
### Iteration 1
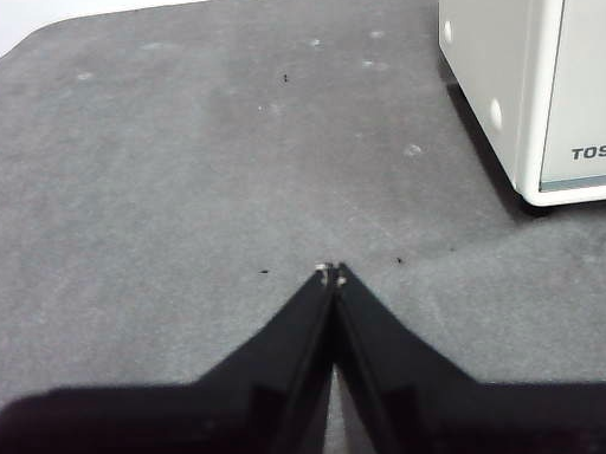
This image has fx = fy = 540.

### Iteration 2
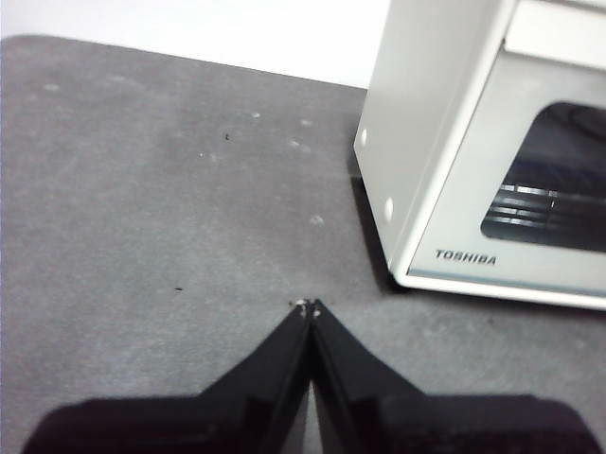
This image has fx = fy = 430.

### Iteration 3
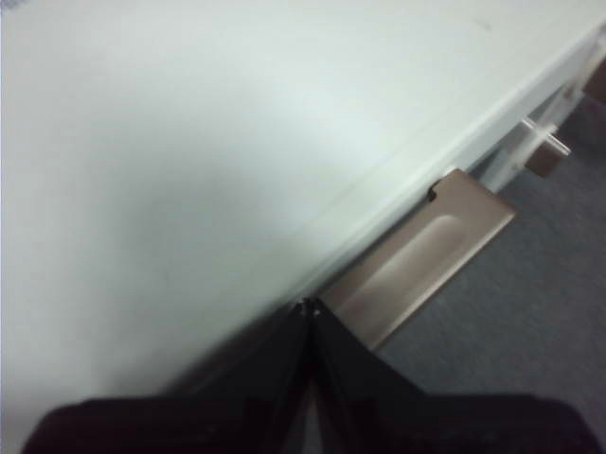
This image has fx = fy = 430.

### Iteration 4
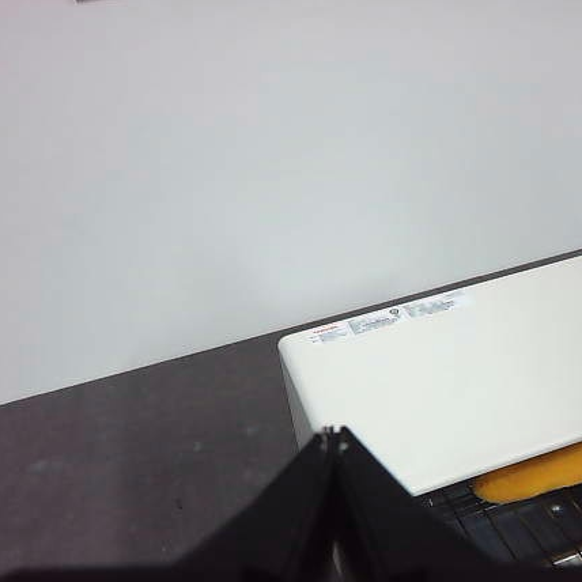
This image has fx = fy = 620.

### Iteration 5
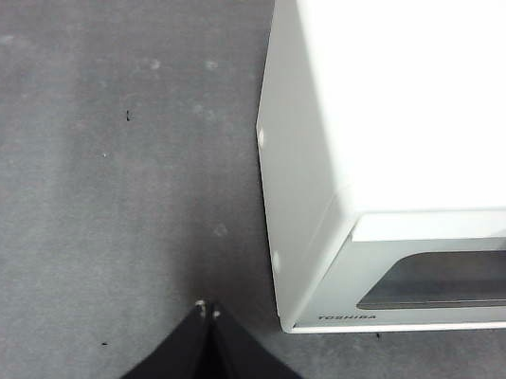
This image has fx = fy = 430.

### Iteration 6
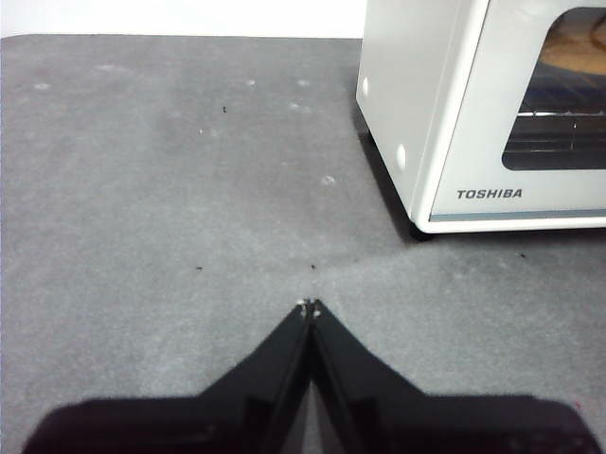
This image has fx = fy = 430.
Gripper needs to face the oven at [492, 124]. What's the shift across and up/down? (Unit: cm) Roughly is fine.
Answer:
It needs 9 centimeters right and 4 centimeters up.
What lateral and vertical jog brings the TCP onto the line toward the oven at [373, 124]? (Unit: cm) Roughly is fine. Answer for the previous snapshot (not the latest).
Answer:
Move 7 centimeters right and 5 centimeters up to align with the oven at [373, 124].
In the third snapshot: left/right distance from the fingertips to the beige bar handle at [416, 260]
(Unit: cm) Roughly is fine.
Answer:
Probably 3 centimeters right.
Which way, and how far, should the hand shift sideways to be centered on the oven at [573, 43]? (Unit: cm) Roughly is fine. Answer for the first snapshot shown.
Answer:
9 centimeters right, approximately.
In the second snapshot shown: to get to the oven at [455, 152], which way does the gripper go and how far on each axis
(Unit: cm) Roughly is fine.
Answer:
7 centimeters right, 3 centimeters up and 12 centimeters forward.
